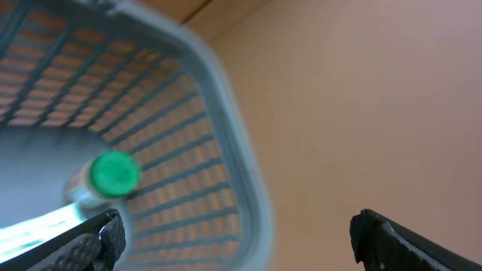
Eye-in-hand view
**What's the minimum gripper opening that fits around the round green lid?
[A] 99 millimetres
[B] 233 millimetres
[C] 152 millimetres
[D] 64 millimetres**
D

